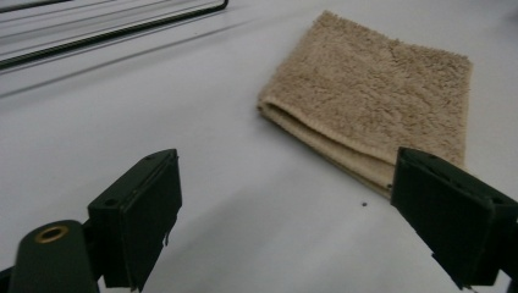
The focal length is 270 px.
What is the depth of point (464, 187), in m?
0.071
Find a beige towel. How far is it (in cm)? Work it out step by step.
Position in the image: (364, 93)
Edges: (273, 77), (464, 138)
Size in the image = √((464 − 273)² + (138 − 77)²) = 201 px
Real size ≈ 13.1 cm
Distance from the camera = focal length × real size ÷ size in the image = 270 × 13.1 ÷ 201 = 17.6 cm
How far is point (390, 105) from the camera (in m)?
0.174
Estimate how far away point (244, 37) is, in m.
0.221
